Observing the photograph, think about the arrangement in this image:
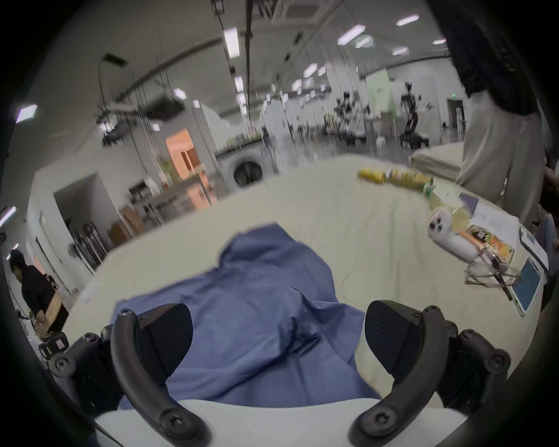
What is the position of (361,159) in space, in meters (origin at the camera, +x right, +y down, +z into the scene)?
(0.497, -0.395, 0.879)

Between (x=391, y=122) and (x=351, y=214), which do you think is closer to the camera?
(x=351, y=214)

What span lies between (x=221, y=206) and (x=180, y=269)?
18.73 inches

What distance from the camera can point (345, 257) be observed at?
0.310 metres

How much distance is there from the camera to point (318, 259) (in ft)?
1.052

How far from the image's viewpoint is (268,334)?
0.712ft

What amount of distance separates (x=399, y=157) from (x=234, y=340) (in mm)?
3601

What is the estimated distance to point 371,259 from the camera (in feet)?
0.920

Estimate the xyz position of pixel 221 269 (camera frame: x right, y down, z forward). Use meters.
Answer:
(-0.138, 0.109, 0.369)

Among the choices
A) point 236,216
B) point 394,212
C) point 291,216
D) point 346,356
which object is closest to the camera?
point 346,356

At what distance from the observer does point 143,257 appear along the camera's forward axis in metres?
0.637

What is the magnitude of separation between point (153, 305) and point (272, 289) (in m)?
0.349

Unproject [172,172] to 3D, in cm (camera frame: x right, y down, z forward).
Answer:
(-119.5, -57.0, 153.8)

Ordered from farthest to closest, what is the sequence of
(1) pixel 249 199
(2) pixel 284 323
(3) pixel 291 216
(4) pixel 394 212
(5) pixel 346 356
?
(1) pixel 249 199 > (3) pixel 291 216 > (4) pixel 394 212 > (2) pixel 284 323 > (5) pixel 346 356

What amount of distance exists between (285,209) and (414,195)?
0.437m

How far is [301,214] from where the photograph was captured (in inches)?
20.03

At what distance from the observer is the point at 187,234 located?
2.221 ft

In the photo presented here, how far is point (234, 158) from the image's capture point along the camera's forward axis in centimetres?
175.2

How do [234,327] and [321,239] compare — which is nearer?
[234,327]

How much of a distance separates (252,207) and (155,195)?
1.545 m

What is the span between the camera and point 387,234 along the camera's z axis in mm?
318

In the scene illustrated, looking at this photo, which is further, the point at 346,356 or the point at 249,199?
the point at 249,199

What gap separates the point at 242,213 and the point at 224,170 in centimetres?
134.6
